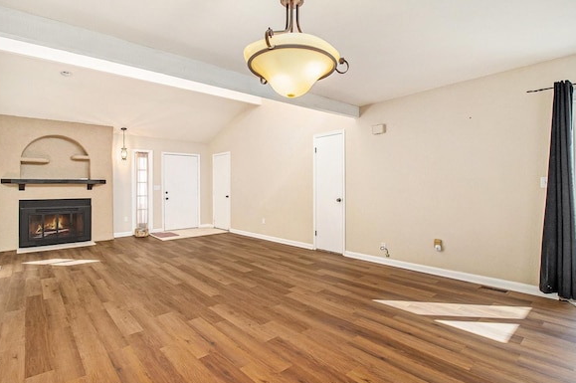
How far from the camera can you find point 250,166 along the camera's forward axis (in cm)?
716

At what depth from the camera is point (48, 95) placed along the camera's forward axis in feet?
17.1

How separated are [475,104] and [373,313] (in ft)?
9.13

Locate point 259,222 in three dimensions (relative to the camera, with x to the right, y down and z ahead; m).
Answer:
(-0.66, 0.72, 6.86)

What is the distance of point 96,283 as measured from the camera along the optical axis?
12.4ft

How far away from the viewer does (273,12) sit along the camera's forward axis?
2.19m

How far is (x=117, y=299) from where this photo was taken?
3193mm

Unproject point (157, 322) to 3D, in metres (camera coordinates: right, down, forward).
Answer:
(-1.16, 1.17, 2.65)

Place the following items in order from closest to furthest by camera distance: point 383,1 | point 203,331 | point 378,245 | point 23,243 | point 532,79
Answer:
point 383,1 < point 203,331 < point 532,79 < point 378,245 < point 23,243

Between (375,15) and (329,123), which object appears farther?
(329,123)

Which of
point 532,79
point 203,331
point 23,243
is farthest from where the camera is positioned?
point 23,243

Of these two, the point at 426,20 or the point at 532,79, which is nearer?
the point at 426,20

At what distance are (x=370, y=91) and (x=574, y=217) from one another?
2631mm

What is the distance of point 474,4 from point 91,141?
7.21m

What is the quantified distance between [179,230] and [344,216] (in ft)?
16.5

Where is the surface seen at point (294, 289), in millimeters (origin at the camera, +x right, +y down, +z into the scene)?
(86, 1155, 3425)

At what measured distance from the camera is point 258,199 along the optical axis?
6.88 m

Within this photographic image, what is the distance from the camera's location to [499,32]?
245cm

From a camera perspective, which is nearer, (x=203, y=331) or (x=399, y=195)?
(x=203, y=331)

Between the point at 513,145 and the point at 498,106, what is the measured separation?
1.60ft

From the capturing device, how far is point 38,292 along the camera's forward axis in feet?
11.3

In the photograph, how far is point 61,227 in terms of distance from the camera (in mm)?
6291

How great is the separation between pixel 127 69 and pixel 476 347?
5.70 metres
